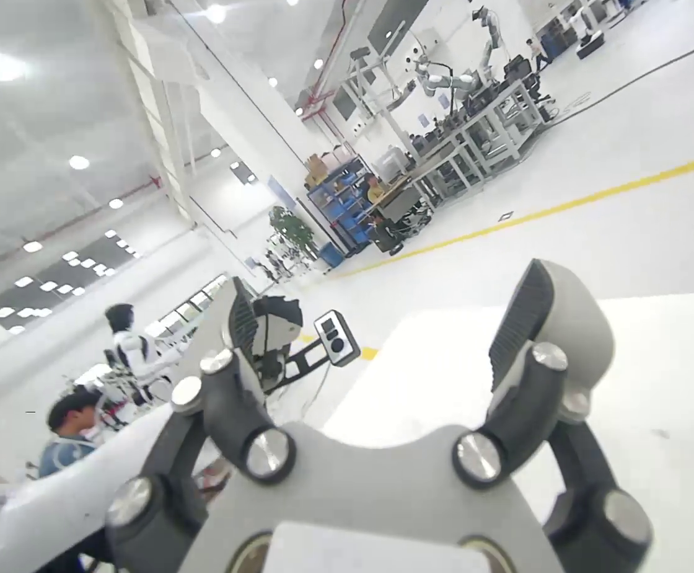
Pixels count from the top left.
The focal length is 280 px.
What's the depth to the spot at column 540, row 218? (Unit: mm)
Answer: 1934 mm
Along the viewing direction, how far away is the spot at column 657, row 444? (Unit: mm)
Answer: 231 mm
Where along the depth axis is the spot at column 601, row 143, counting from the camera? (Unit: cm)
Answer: 206.1 cm
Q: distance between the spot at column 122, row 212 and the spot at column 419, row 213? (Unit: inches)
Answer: 259.4 in
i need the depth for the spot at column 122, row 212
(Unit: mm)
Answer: 6609 mm
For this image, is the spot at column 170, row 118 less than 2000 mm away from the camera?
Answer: no
